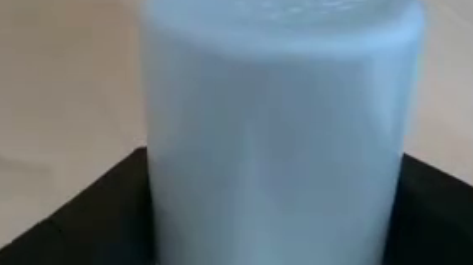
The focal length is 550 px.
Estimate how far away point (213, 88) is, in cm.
7.0
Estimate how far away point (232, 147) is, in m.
0.073
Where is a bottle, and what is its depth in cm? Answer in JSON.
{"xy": [277, 129], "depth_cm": 7.1}
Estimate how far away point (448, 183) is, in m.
0.085
